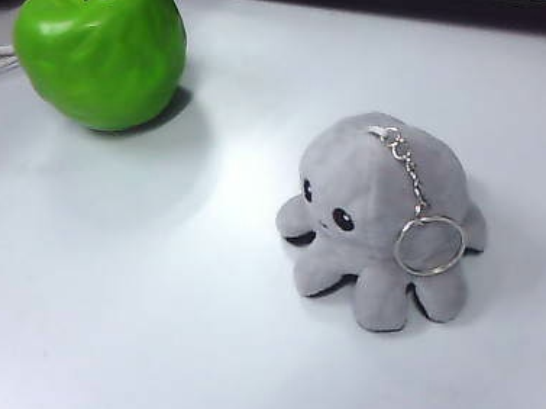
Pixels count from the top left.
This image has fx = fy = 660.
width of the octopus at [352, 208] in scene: 6.2 centimetres
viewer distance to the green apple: 29.7 centimetres
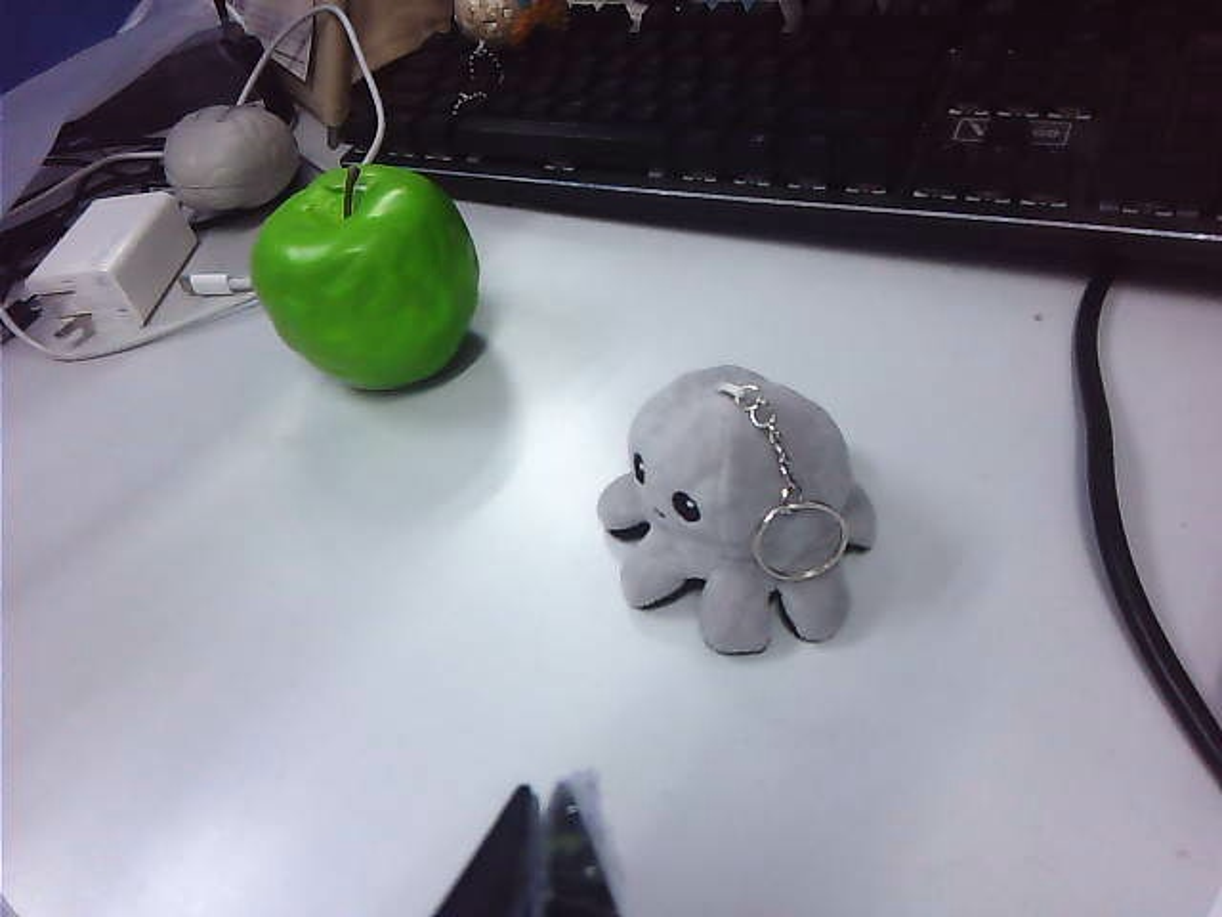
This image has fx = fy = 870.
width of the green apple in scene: 7.7 centimetres
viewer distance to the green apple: 29.7 centimetres
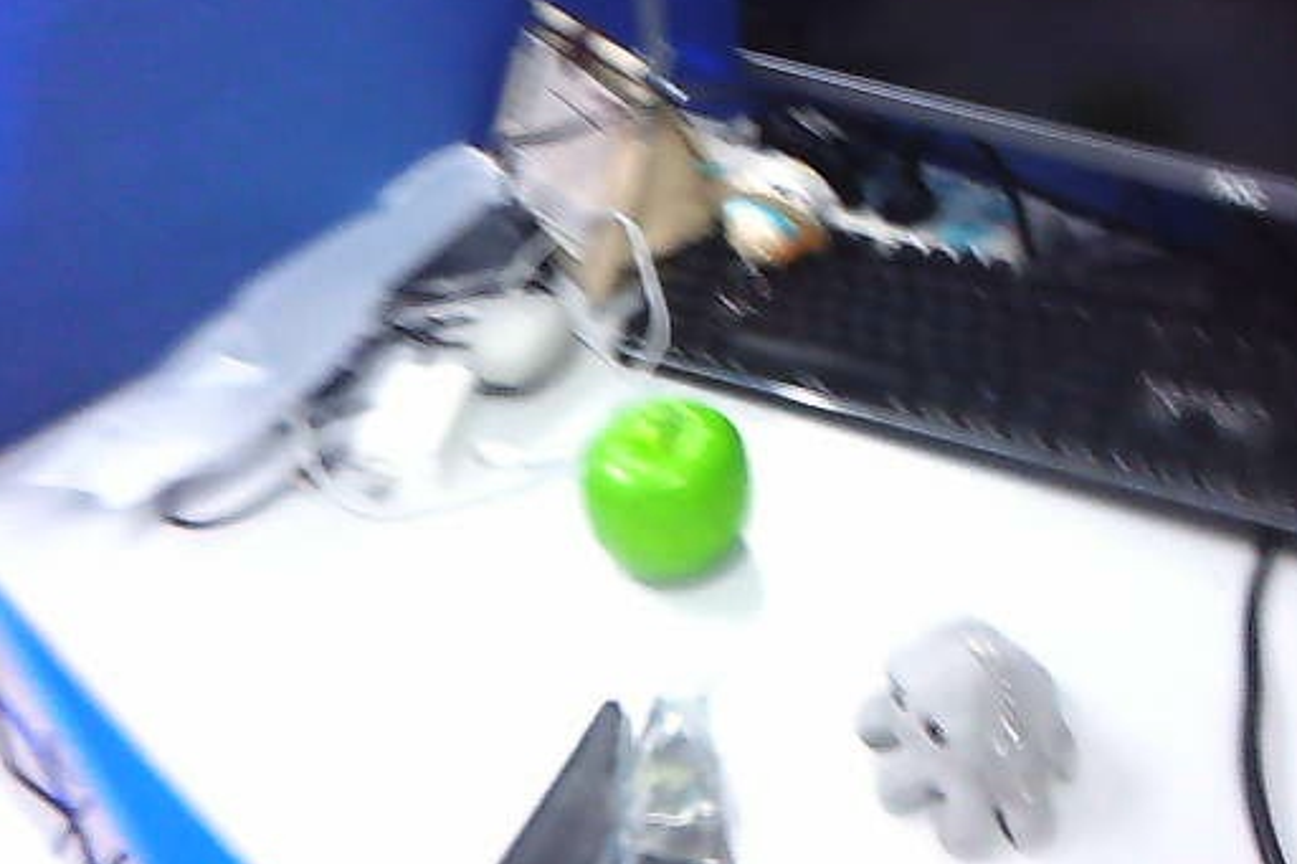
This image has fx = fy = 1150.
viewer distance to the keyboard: 57.1 centimetres
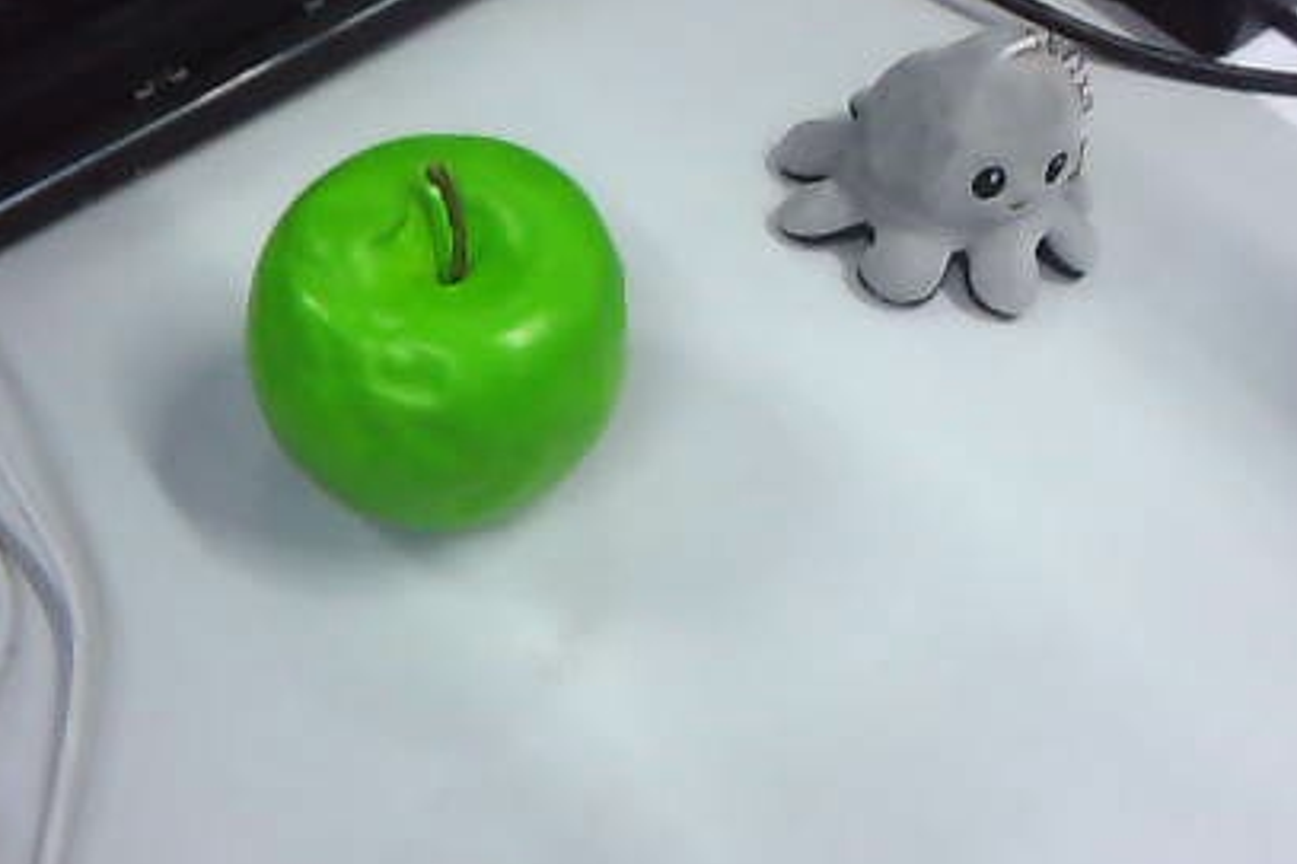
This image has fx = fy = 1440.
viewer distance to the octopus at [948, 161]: 37.5 centimetres
